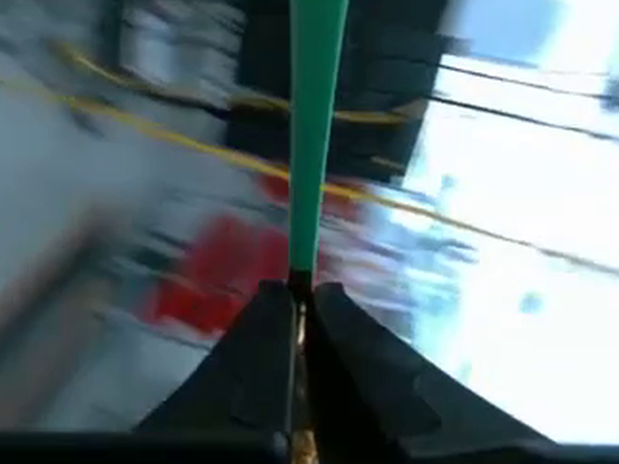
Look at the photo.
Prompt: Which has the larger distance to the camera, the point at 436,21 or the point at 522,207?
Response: The point at 522,207

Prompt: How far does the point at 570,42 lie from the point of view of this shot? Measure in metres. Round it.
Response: 3.0 m

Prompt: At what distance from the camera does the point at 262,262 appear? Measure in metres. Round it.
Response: 3.7 m

